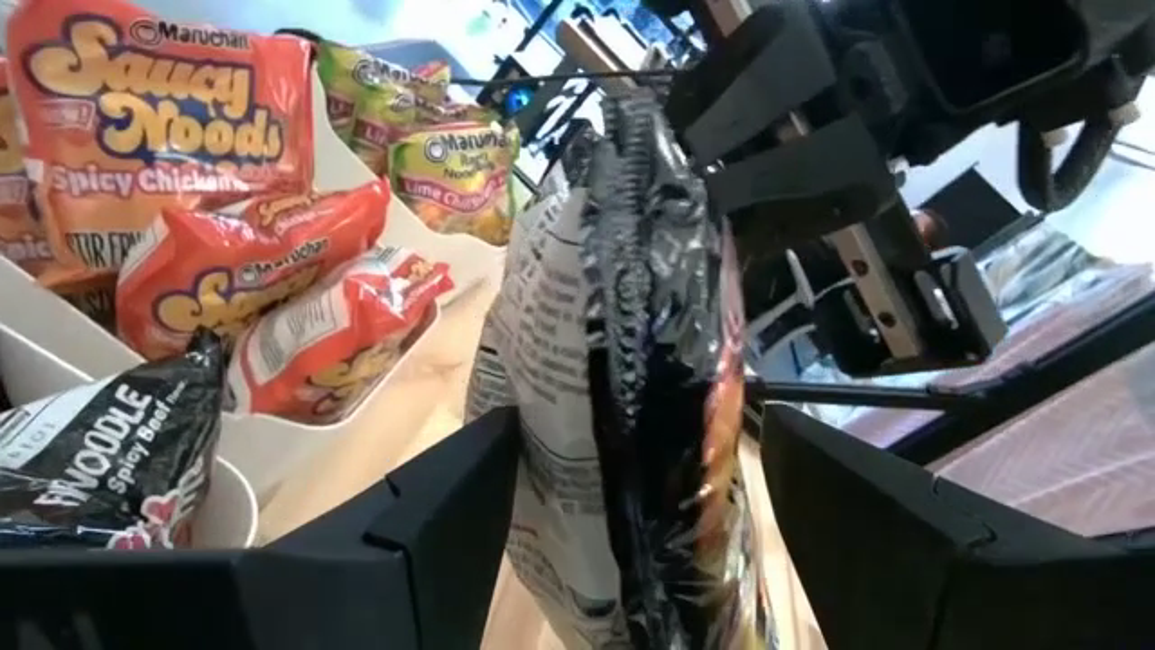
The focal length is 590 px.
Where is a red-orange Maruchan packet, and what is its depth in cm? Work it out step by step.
Location: (166, 105)
Edges: (27, 146), (311, 104)
Span in the image = √((311 − 27)² + (146 − 104)²) = 287 px
True span ≈ 11.8 cm
Depth = focal length × true span / span in the image = 590 × 11.8 / 287 = 24.3 cm
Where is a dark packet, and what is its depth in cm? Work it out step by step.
Location: (659, 260)
Edges: (589, 382), (741, 367)
Span in the image = √((741 − 589)² + (382 − 367)²) = 153 px
True span ≈ 2.5 cm
Depth = focal length × true span / span in the image = 590 × 2.5 / 153 = 9.6 cm
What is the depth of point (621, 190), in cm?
9.1
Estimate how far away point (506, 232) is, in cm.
53.0
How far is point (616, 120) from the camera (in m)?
0.096
